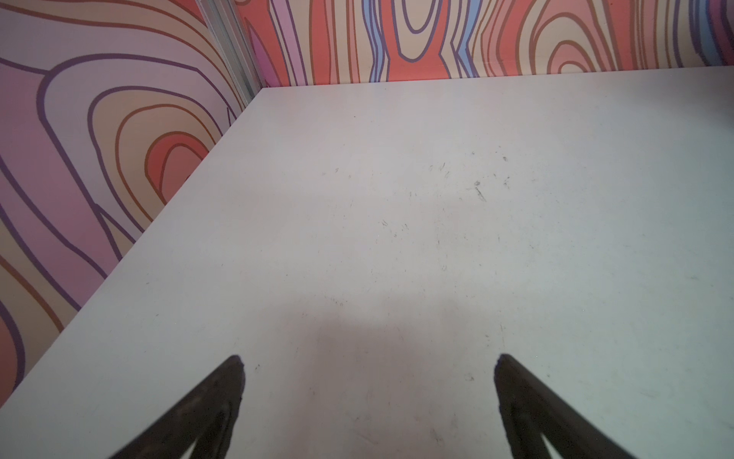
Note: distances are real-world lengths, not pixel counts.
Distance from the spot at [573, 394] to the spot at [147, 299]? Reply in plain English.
Around 11.3 inches.

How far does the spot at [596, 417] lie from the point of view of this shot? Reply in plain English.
Looks like 5.0 inches.

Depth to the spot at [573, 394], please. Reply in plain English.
I'd estimate 5.2 inches.

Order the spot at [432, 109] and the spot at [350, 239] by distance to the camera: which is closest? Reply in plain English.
The spot at [350, 239] is closer.

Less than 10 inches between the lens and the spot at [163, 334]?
yes

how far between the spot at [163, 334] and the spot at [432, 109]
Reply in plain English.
I'd say 13.0 inches.

